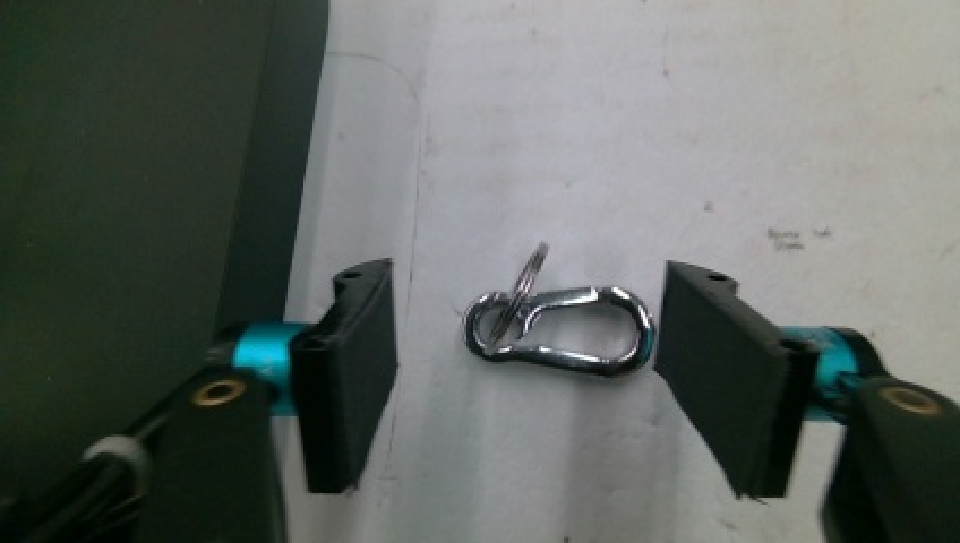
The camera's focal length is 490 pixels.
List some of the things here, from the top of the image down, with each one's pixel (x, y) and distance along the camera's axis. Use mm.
- black box: [152, 154]; 153 mm
- metal key ring: [521, 290]; 128 mm
- silver metal carabiner: [519, 306]; 126 mm

